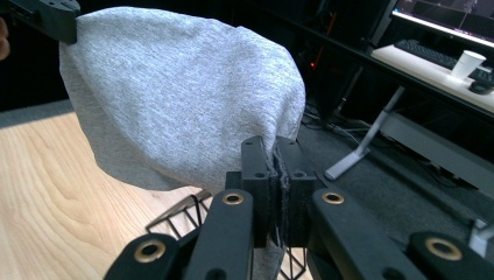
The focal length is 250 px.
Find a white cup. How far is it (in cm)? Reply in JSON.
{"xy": [466, 64], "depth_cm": 97.1}
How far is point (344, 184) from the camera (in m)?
1.48
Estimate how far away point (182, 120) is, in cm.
16.5
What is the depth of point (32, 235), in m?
0.34
